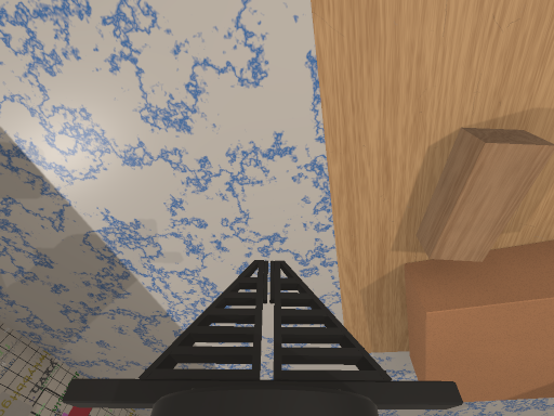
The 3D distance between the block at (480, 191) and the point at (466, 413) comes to 55.6 centimeters.
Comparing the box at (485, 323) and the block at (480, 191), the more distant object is the box.
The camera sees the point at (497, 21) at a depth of 17.4 centimeters.
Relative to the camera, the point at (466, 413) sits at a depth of 51.6 centimeters.
